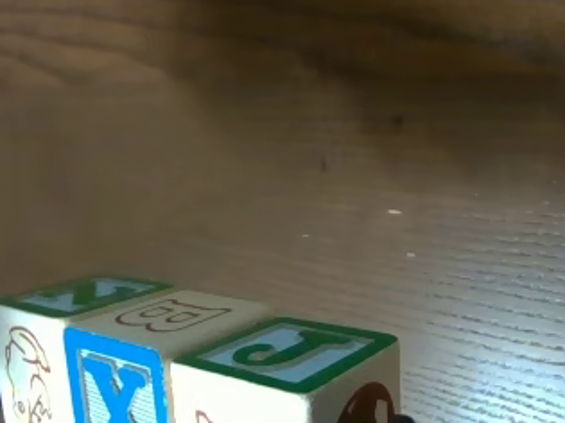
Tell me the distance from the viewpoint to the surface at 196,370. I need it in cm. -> about 9.5 centimeters
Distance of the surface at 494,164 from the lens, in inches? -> about 7.7 inches
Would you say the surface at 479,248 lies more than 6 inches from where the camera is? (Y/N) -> Y
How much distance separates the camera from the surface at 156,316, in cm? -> about 12.0 centimeters
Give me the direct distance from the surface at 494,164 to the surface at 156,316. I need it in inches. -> about 5.1 inches
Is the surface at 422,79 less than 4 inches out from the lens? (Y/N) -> N
